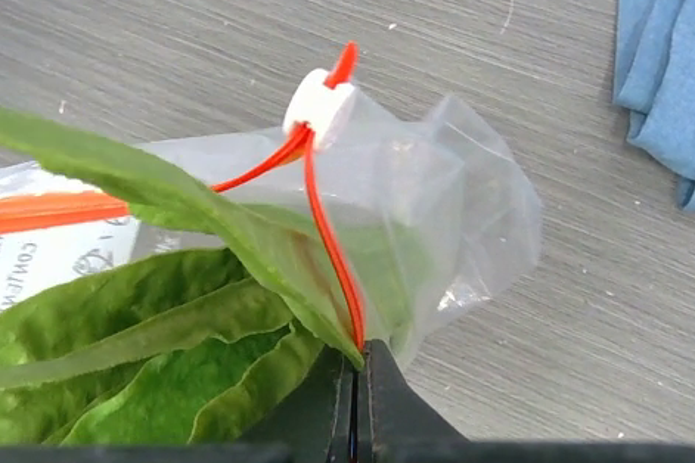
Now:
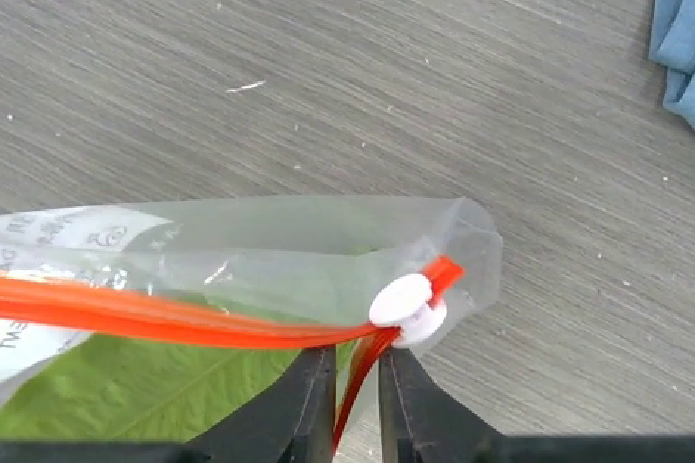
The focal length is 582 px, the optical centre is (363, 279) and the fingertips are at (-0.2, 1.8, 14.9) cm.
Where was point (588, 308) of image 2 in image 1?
[577, 317]
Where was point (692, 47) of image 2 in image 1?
[647, 92]
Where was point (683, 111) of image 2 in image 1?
[643, 144]
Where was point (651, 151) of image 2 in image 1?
[623, 180]
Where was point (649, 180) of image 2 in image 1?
[624, 204]
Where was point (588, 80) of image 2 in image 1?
[564, 124]
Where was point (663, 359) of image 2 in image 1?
[647, 358]
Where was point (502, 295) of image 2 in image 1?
[502, 309]
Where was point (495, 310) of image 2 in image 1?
[497, 322]
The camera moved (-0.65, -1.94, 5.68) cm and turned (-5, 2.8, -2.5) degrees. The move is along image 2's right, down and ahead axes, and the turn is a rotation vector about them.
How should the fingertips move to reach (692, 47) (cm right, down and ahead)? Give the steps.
In image 1: (647, 92)
Lens distortion: small
Corrected for the turn = (647, 92) rotated by (5, -2.8, 2.5) degrees = (630, 52)
Shift in x = 630 - 692 = -62 px
Pixels from centre = 630 - 363 = 267 px
Depth = (focal length · move right - pixels from centre · move ahead) / shift = (582 · (-0.65) - 267 · 5.68) / (-62) = (-378.3 - 1516.56) / (-62) = -1894.86 / (-62) = 30.6 cm
Right of the camera ≈ 17.5 cm
Down from the camera ≈ -12.4 cm
Offset = (right, down, depth) - fingertips = (17.5, -12.4, 30.6) - (-0.2, 1.8, 14.9) = (17.7, -14.2, 15.7) cm
Would the fingertips close on that exact spot? no
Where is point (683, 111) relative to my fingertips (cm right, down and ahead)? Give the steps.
In image 1: (643, 144)
Lens distortion: small
Corrected for the turn = (643, 144) rotated by (5, -2.8, 2.5) degrees = (621, 105)
Shift in x = 621 - 683 = -62 px
Pixels from centre = 621 - 363 = 258 px
Depth = (focal length · move right - pixels from centre · move ahead) / shift = (582 · (-0.65) - 258 · 5.68) / (-62) = (-378.3 - 1465.44) / (-62) = -1843.74 / (-62) = 29.7 cm
Right of the camera ≈ 16.5 cm
Down from the camera ≈ -8.7 cm
Offset = (right, down, depth) - fingertips = (16.5, -8.7, 29.7) - (-0.2, 1.8, 14.9) = (16.7, -10.5, 14.8) cm
Would the fingertips close on that exact spot? no
